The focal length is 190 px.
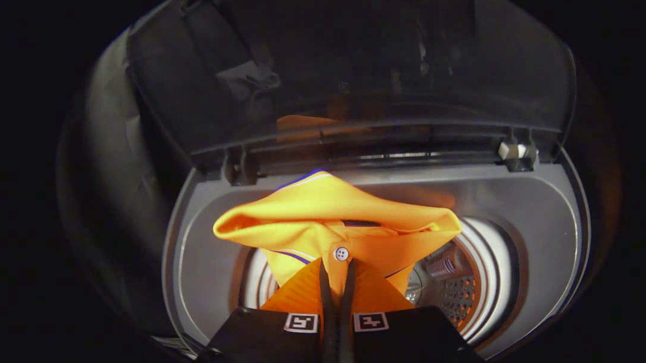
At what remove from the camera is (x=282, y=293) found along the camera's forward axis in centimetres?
9.1

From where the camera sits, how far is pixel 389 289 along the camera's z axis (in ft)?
0.297

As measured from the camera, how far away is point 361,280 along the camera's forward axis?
0.102 metres

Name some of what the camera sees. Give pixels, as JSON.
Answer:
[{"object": "drum", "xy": [456, 296]}, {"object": "orange polo shirt", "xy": [333, 212]}, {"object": "washing machine", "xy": [525, 218]}, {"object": "small black-and-white square marker", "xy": [301, 322]}, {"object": "dark translucent lid", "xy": [357, 57]}, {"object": "pale ring", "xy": [492, 260]}]

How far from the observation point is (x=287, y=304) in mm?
81

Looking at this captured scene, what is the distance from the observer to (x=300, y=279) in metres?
0.107

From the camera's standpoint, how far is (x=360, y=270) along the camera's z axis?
11.2cm
